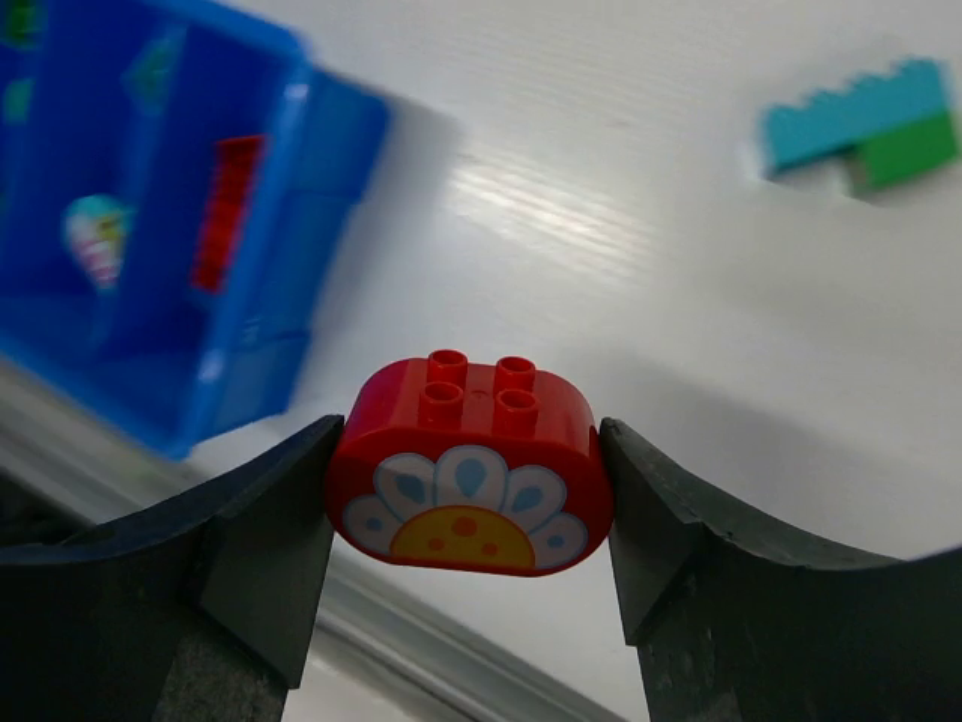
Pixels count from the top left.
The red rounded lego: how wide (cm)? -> roughly 5.4 centimeters
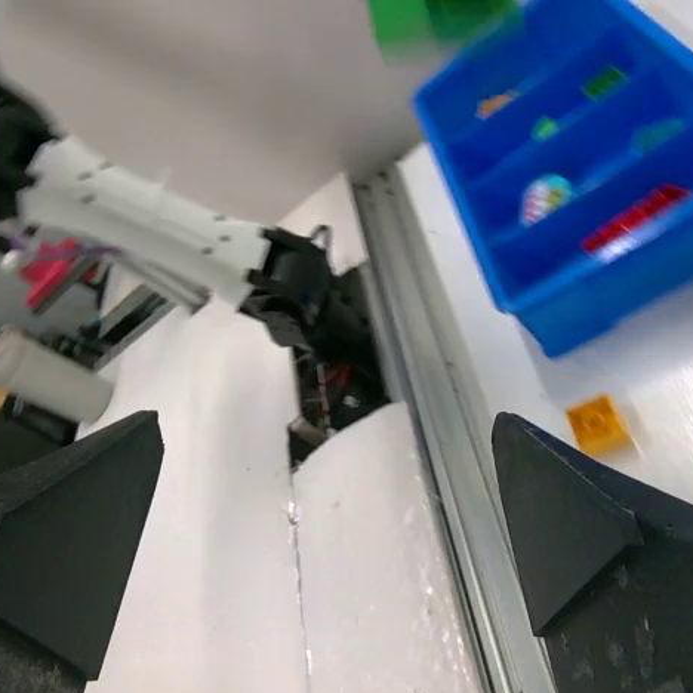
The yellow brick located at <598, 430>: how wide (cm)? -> roughly 3.2 centimeters
